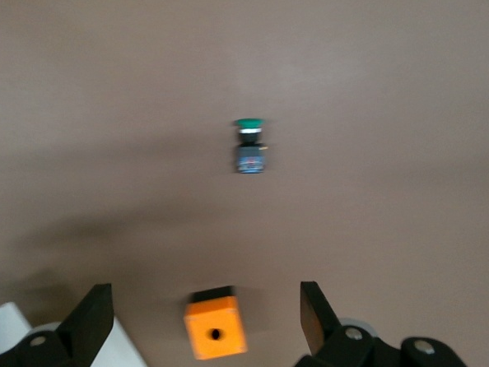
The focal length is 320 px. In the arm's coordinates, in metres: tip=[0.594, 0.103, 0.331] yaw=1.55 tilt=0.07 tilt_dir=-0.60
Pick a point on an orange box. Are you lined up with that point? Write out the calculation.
Orange box: pixel (213, 323)
Where the gripper would land: (227, 170)
Gap right in the image ~ -0.021 m
Gap up in the image ~ -0.223 m
Image right, in the arm's axes = (cos(yaw), sin(yaw)) = (cos(1.55), sin(1.55)) = (0.021, 1.000)
Image up, in the arm's axes = (-sin(yaw), cos(yaw)) = (-1.000, 0.021)
Move = gap right * image right + gap up * image up = -0.021 * (0.021, 1.000) + (-0.223) * (-1.000, 0.021) = (0.223, -0.026) m
New position = tip + move = (0.594, 0.103) + (0.223, -0.026) = (0.817, 0.077) m
Length of the move = sqrt(0.223**2 + (-0.026)**2) = 0.225 m
Lined up (within 0.02 m)? 0.225 >= 0.02, so no
